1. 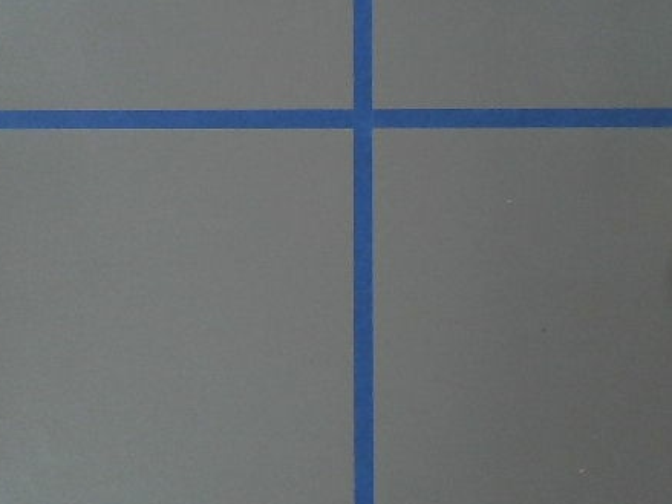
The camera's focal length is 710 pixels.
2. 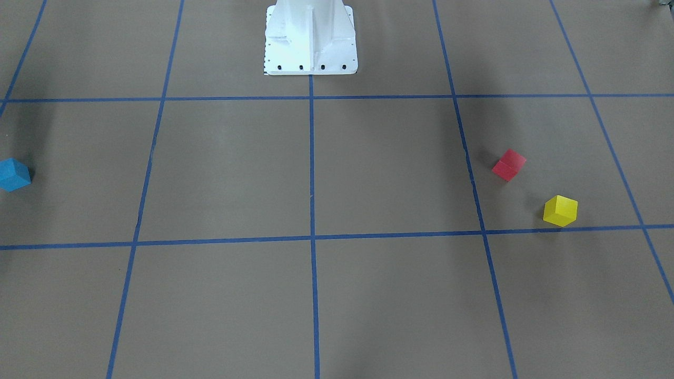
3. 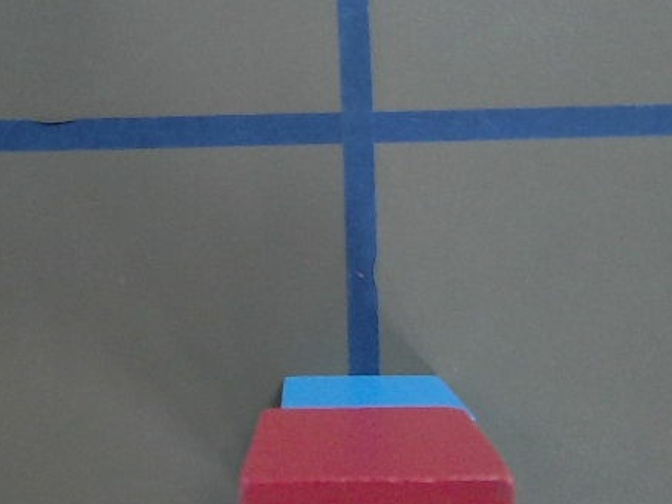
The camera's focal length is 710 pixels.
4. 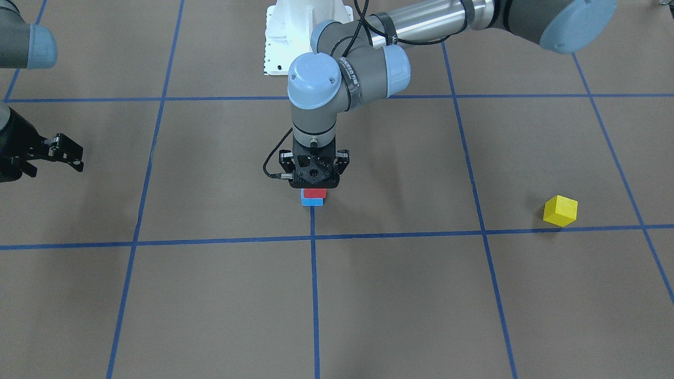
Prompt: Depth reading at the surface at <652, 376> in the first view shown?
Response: 36.7 cm.

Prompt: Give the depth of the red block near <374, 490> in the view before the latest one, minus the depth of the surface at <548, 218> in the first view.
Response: -22.0 cm.

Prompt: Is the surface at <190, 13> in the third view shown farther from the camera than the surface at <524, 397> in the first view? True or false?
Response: False.

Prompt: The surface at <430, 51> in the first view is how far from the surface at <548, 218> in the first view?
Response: 10.6 cm.

